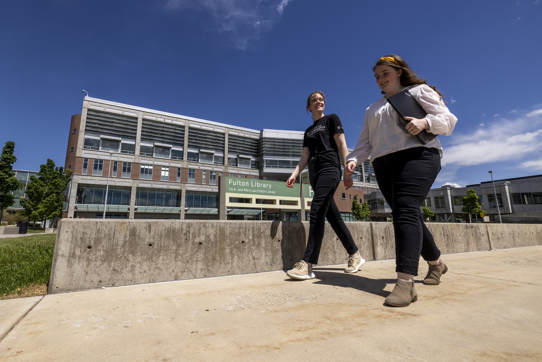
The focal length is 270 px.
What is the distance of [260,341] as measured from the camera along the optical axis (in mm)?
1248

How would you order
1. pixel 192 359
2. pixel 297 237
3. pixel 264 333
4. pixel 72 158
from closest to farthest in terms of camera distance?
pixel 192 359, pixel 264 333, pixel 297 237, pixel 72 158

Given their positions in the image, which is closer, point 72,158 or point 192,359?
point 192,359

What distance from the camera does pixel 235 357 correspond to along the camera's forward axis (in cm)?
109

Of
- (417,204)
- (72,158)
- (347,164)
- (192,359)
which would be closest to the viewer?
(192,359)

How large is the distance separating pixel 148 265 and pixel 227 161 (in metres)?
43.3

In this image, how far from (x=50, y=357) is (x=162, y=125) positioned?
1711 inches

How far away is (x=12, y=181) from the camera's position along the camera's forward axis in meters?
23.7

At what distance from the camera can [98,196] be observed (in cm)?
3460

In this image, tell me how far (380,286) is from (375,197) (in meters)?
58.9

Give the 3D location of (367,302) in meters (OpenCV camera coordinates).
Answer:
(0.65, 0.82, 1.88)

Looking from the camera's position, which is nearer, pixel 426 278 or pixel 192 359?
pixel 192 359

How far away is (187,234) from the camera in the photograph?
2745 mm

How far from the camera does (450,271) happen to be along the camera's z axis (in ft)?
10.2

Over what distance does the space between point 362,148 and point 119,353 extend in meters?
2.37

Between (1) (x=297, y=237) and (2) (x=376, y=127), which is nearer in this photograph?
(2) (x=376, y=127)

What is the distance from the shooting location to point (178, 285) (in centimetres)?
241

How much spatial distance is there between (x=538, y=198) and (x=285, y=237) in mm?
59867

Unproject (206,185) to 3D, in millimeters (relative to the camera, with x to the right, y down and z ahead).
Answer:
(-10190, 678, 41930)

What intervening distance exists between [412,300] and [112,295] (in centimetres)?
220

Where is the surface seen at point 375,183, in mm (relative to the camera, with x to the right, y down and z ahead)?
(22809, 616, 61128)

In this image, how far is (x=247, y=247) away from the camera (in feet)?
9.96

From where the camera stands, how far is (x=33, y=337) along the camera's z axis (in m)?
1.27
